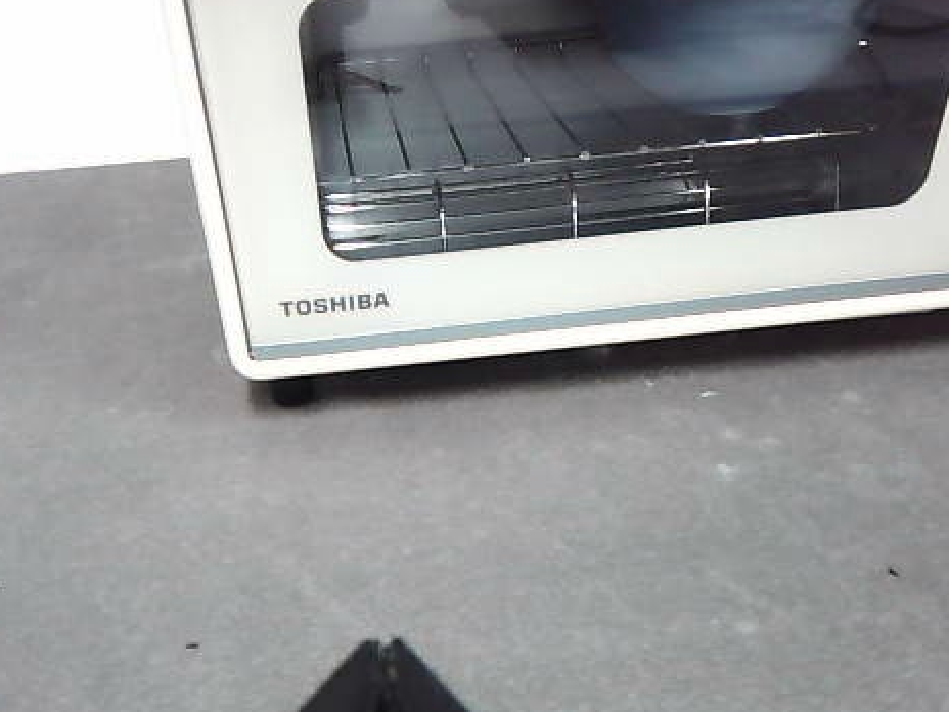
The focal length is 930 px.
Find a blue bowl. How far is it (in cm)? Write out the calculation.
Location: (725, 43)
Edge pixels: (612, 52), (845, 52)
Size in pixels = 845 - 612 = 233 px
True size: about 8.0 cm
Distance from the camera = focal length * true size / size in pixels = 930 * 8.0 / 233 = 31.9 cm
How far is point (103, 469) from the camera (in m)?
0.36
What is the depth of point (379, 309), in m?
0.35
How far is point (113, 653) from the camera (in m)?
0.28
